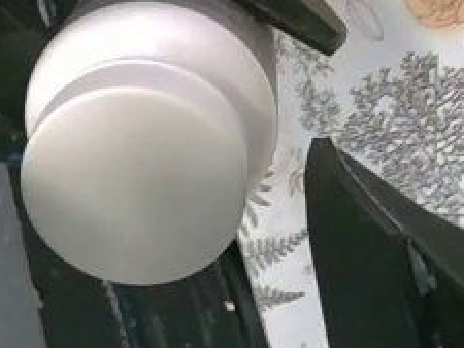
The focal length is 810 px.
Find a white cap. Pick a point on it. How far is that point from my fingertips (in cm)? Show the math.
Where the fingertips would meet: at (145, 162), depth ≈ 14.9 cm
White cap: at (137, 153), depth ≈ 13.5 cm
Forward = object depth − fingertip depth = 13.5 − 14.9 = -1.4 cm
Right of the fingertips ≈ -0.1 cm
Down from the fingertips ≈ -0.3 cm
Total distance = √(forward² + right² + down²) = √((-1.4)² + (-0.1)² + (-0.3)²) = 1.4 cm
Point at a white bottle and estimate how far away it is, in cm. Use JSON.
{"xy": [149, 110], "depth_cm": 13.2}
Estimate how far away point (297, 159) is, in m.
0.319
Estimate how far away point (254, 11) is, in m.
0.176
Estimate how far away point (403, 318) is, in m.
0.093
